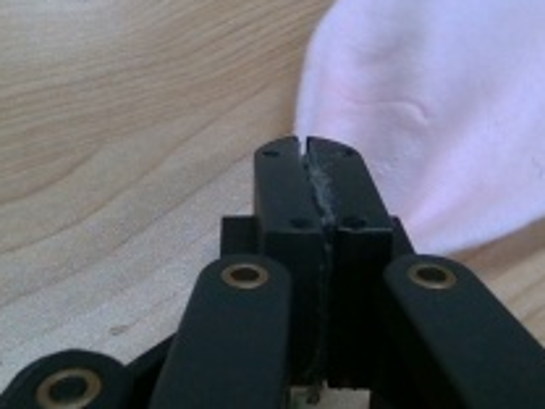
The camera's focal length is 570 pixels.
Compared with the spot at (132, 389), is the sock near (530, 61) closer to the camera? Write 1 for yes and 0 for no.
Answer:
0
